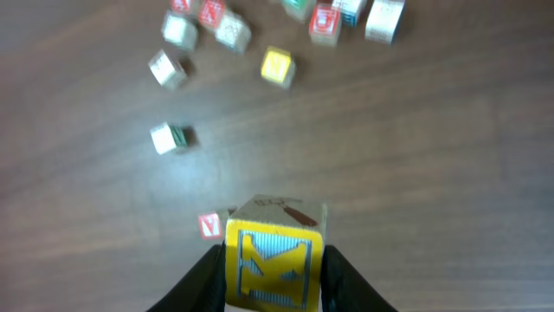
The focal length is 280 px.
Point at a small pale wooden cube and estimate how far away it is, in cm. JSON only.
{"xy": [275, 226], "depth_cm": 8.3}
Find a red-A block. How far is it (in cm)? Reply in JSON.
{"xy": [325, 16], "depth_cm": 31.5}
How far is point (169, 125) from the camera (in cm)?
37.8
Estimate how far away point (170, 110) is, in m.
0.409
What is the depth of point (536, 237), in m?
0.282
